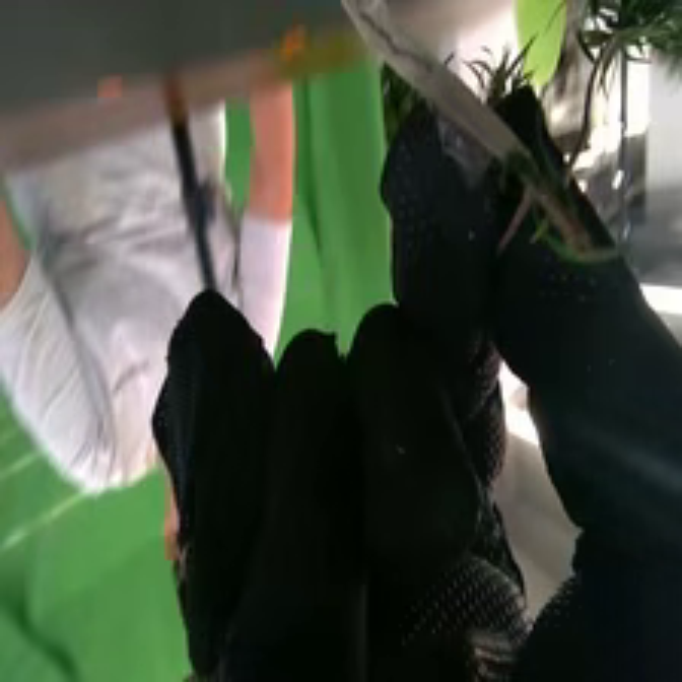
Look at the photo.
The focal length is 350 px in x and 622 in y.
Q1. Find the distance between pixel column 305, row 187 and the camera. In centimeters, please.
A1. 130

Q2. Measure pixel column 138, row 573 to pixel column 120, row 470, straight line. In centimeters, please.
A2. 78

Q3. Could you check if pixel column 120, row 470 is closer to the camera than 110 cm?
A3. Yes

